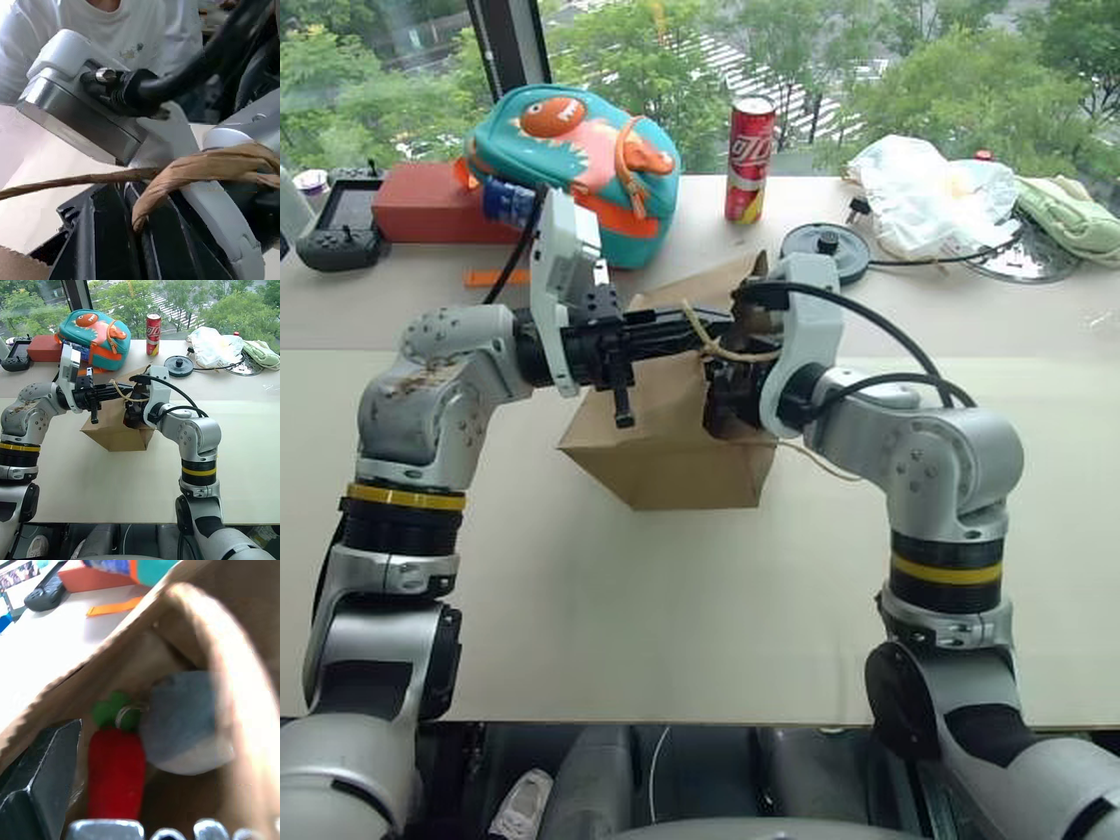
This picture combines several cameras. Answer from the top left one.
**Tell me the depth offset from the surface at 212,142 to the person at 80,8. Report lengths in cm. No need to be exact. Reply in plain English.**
64 cm behind.

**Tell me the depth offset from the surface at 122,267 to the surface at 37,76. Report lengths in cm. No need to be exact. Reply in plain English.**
6 cm behind.

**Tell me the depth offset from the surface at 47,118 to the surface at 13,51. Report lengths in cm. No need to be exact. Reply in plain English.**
68 cm behind.

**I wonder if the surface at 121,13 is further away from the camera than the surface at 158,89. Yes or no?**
Yes.

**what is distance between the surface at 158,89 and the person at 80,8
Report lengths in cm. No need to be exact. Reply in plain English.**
Approximately 78 cm.

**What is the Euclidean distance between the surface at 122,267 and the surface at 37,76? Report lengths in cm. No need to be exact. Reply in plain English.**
About 7 cm.

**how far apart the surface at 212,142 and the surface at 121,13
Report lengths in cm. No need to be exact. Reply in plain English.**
Roughly 73 cm.

